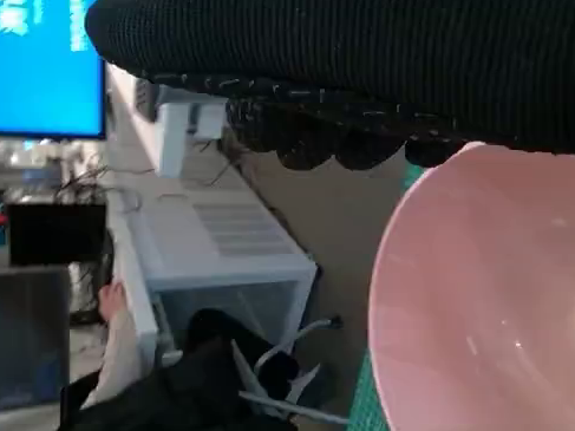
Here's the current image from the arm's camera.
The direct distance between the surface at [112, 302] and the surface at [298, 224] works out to 0.8 meters.
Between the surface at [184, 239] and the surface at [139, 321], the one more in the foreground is the surface at [139, 321].
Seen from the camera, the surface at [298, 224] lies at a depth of 2.0 meters.
